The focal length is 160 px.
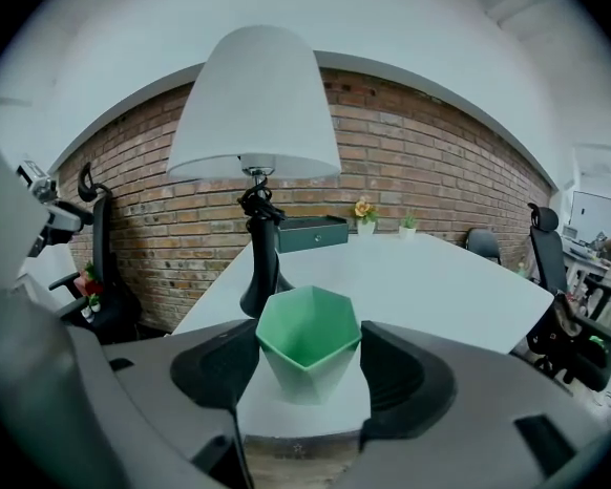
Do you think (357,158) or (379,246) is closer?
(379,246)

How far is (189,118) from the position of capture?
97 mm

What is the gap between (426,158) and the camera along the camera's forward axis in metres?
0.581

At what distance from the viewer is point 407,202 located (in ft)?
2.107

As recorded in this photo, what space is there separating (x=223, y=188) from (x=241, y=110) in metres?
0.597

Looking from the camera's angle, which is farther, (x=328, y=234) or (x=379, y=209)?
(x=379, y=209)

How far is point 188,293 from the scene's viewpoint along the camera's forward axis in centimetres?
74.7

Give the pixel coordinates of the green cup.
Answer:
(308, 340)

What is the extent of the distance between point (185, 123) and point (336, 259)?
39.8cm

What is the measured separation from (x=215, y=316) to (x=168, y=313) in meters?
0.985

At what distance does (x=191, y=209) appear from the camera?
2.030 feet

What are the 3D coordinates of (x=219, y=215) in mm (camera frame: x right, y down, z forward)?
(-364, -122, 632)

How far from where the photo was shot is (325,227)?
19.51 inches

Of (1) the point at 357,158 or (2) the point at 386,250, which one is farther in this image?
(1) the point at 357,158

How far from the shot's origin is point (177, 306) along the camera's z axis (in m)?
0.776

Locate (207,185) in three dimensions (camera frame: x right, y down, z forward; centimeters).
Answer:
(-41.1, -24.7, 59.1)

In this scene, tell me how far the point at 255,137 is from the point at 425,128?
866 millimetres

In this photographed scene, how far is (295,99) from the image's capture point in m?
0.109
